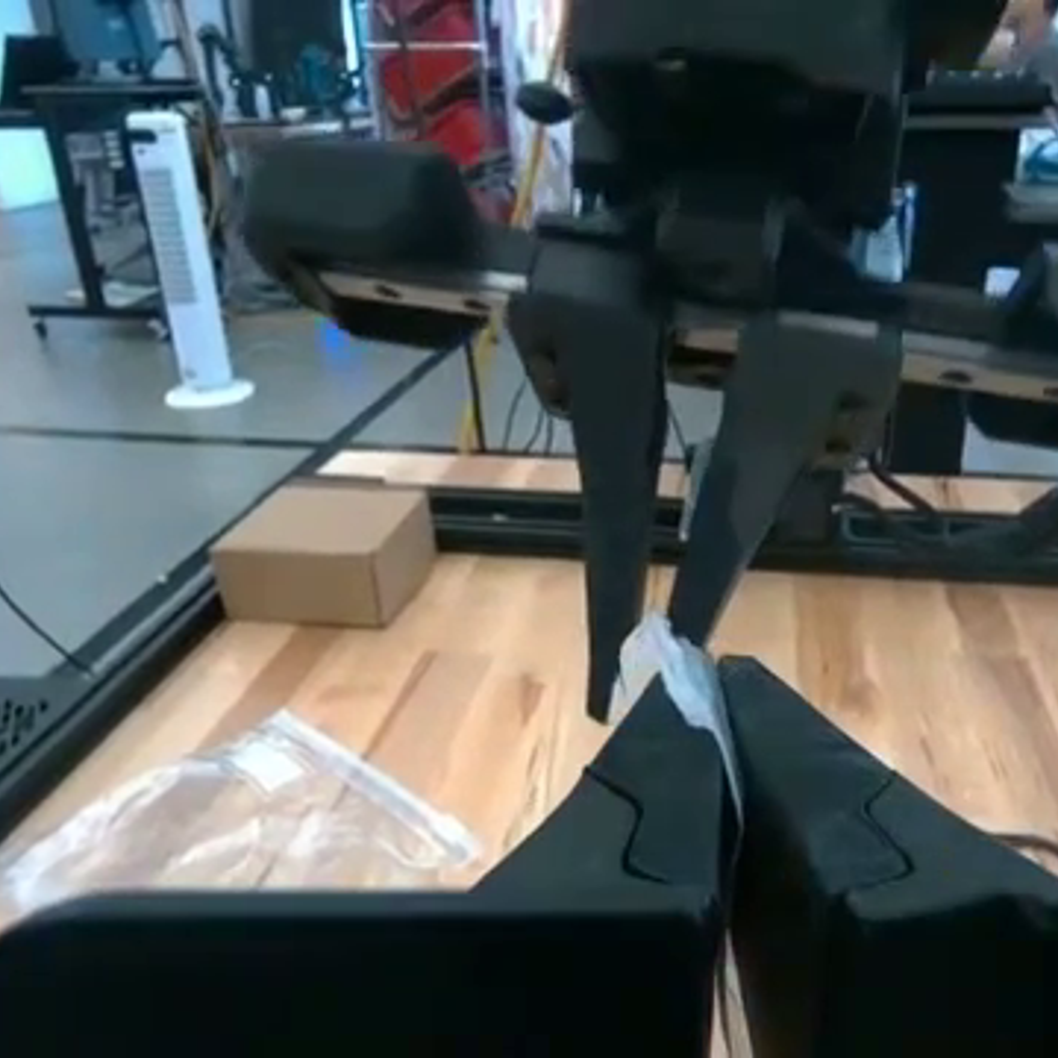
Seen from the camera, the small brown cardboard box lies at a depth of 58 cm.
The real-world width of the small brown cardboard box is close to 14 cm.
